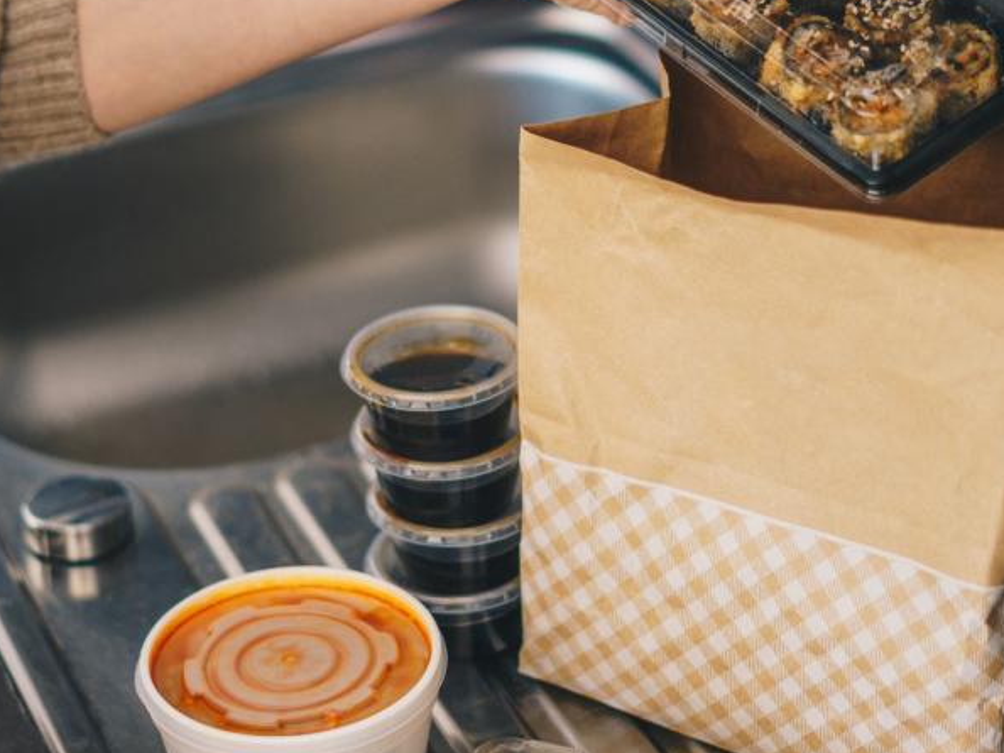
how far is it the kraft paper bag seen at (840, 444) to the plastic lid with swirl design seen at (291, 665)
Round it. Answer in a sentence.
The distance is about 0.2 m.
